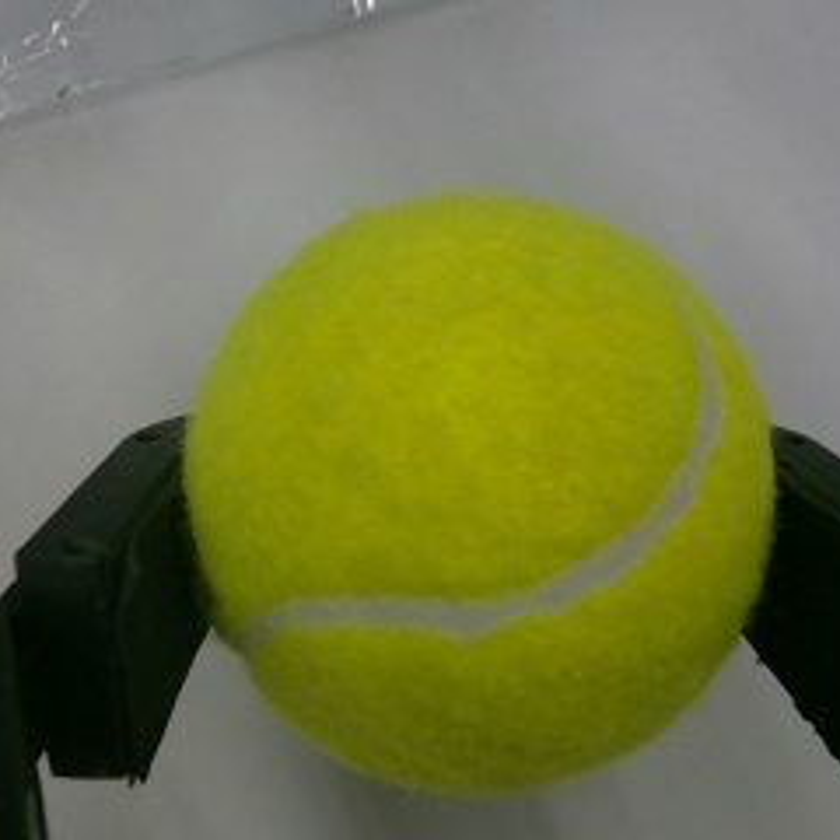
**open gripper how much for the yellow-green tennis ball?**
5.7 cm

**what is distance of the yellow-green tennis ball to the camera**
6.5 cm

